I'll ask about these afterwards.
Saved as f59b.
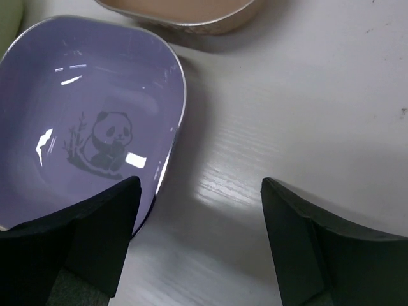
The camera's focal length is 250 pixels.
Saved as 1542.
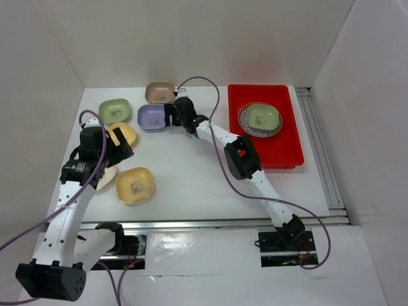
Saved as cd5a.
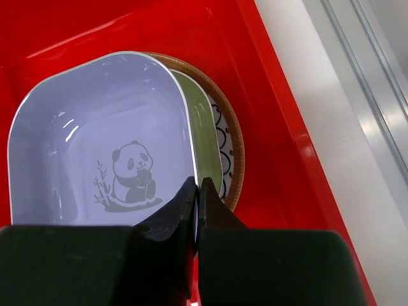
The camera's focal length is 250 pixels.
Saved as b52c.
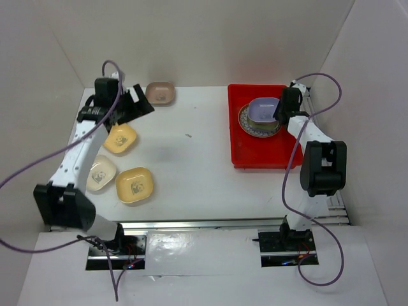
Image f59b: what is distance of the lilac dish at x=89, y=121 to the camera 0.191m
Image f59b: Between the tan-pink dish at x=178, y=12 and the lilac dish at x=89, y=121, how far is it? 0.106m
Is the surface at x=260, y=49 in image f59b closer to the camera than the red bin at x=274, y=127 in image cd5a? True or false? true
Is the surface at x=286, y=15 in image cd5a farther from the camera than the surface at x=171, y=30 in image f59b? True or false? true
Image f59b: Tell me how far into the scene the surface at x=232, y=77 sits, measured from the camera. 0.165m
